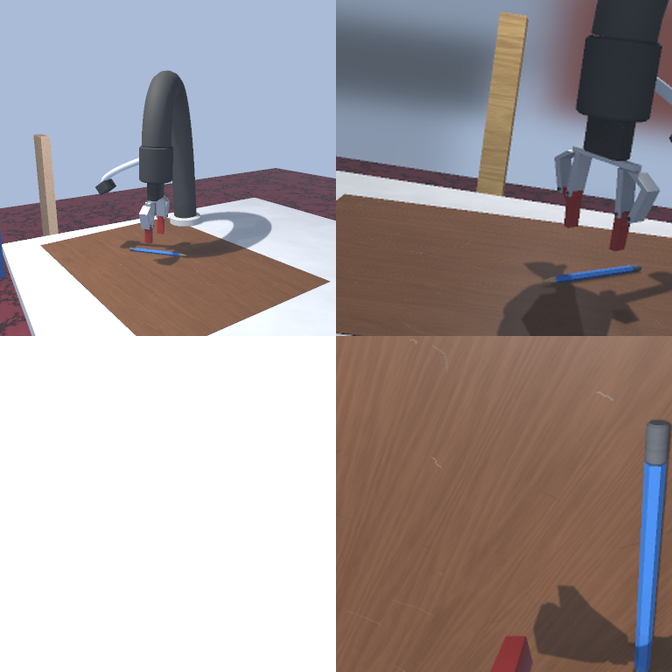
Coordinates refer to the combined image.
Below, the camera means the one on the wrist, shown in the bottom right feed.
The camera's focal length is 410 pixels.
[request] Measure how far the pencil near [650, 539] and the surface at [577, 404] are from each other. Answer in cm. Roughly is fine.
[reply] 6cm
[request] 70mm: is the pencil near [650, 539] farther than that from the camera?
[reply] yes
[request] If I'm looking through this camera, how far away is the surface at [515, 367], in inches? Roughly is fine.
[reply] 6in
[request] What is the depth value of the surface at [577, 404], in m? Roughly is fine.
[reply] 0.14m
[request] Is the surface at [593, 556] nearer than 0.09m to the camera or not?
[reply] no
